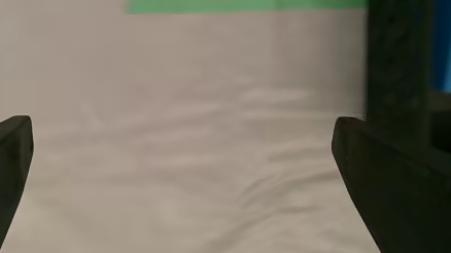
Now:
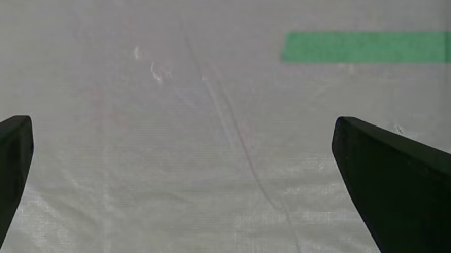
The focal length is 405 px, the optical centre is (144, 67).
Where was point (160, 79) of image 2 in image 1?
[2, 38]
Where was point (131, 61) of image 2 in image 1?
out of view
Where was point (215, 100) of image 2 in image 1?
[61, 56]
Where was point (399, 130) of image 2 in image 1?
[237, 75]
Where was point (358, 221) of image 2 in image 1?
[204, 163]
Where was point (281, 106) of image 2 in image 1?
[126, 59]
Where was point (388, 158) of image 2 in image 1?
on the gripper
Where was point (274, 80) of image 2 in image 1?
[118, 34]
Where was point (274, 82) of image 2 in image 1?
[118, 36]
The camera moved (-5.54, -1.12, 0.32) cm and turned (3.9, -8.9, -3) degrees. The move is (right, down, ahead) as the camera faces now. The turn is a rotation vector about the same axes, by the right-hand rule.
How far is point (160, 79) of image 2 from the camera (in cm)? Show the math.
In image 1: (2, 38)
Lens distortion: small
With the camera's turn undone = (2, 38) rotated by (-3.9, 8.9, 3) degrees = (71, 61)
Shift in x = 71 - 160 = -89 px
Pixels from centre = 71 - 144 = -73 px
Depth = (focal length * move right - pixels from centre * move ahead) / shift = (405 * (-5.54) - (-73) * 0.32) / (-89) = (-2243.7 - (-23.36)) / (-89) = -2220.34 / (-89) = 24.9 cm
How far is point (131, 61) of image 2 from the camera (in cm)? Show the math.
In image 1: out of view, so can't triangulate
Estimated depth ~ 25.0 cm
